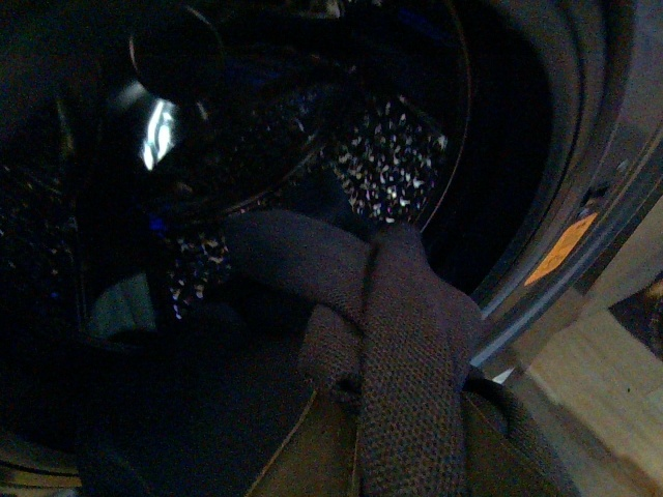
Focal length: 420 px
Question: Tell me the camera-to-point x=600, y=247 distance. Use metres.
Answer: 0.364 meters

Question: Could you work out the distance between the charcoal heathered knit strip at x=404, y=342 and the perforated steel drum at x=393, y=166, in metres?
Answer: 0.528 meters

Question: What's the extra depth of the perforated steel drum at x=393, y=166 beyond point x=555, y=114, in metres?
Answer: 0.353 meters

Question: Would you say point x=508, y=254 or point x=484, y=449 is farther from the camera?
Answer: point x=508, y=254

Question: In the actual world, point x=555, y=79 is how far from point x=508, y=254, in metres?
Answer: 0.150 meters

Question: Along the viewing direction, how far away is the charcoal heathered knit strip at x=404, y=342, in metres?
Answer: 0.075 meters

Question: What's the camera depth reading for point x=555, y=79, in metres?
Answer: 0.203 meters

